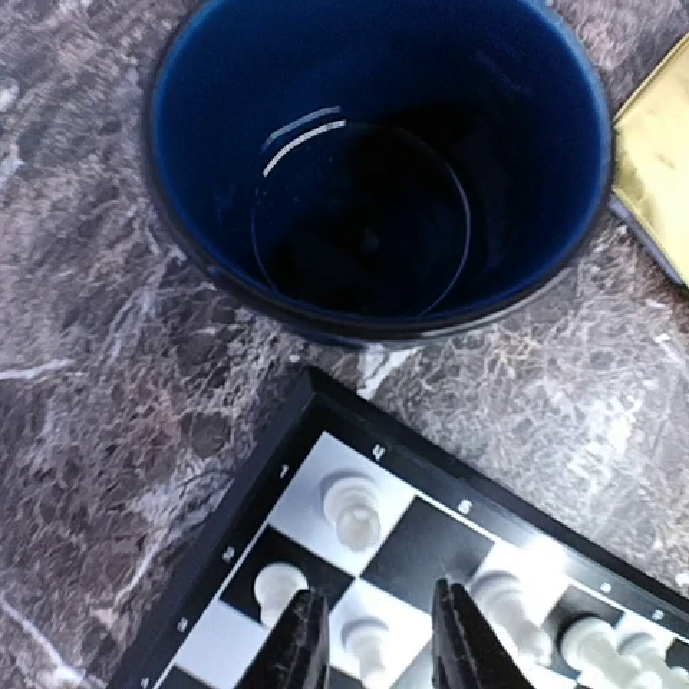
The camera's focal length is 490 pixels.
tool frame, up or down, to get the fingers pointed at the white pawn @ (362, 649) Down.
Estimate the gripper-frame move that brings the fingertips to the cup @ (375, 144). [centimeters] Left 0.1 centimeters; up 8.5 centimeters; forward 10.7 centimeters.
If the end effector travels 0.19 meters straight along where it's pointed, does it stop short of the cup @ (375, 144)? No.
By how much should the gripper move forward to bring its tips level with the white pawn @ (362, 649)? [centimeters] 2.1 centimeters.
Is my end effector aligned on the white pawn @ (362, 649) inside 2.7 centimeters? No.
